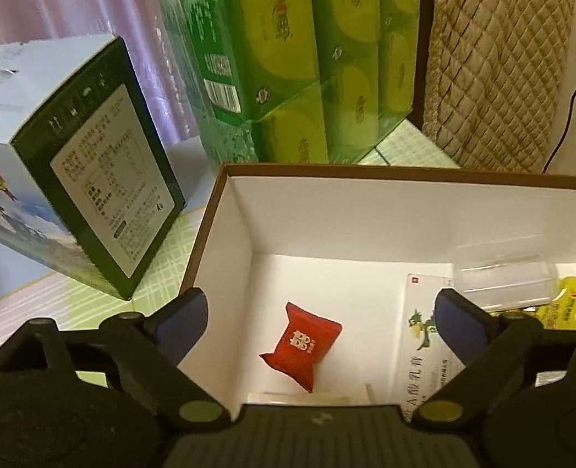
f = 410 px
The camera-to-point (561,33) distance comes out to 563 mm.
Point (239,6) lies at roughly 227 mm from the camera.
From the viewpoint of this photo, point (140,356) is 82 mm away.
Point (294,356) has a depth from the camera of 292 mm.
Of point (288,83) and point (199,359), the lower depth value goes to point (199,359).
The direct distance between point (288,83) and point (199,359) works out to 208 mm.
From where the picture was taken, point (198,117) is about 341 mm away.
